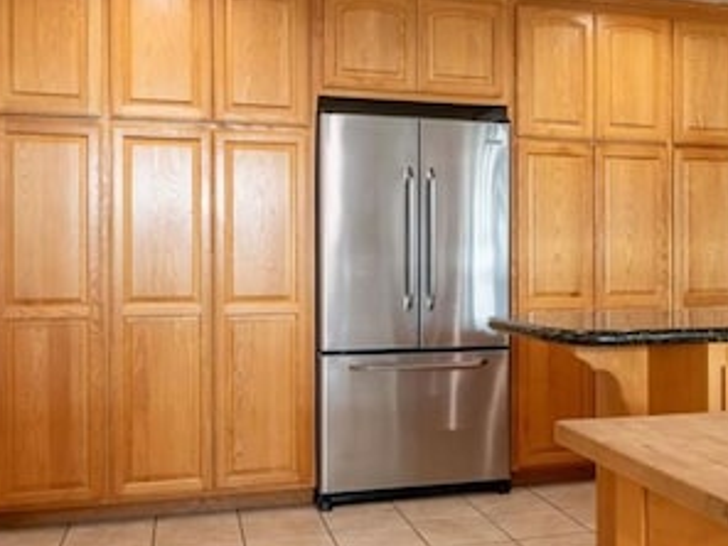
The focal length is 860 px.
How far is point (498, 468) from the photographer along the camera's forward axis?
4008mm

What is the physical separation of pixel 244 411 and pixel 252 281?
57cm

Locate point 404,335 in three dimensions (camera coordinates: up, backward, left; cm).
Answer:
(-28, -388, -19)

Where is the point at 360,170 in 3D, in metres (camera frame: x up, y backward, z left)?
(0.46, -3.83, 0.01)

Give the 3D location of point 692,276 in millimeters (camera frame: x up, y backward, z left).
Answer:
(-21, -4265, -1704)

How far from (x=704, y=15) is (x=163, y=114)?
2751mm

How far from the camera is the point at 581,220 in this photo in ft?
13.6

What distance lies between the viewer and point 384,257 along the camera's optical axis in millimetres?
3848

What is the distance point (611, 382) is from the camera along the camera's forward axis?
239 cm

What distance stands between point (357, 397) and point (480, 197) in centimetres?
107

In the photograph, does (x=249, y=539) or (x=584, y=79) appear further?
(x=584, y=79)

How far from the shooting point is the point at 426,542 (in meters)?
3.36

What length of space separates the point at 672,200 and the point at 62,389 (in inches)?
118

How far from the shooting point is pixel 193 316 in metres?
3.81

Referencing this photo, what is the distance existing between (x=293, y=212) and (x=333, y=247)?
24cm

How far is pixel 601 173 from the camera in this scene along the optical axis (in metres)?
4.16

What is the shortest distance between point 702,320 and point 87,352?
252 centimetres

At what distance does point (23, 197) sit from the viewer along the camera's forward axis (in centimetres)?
369

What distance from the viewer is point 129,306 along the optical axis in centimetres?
378
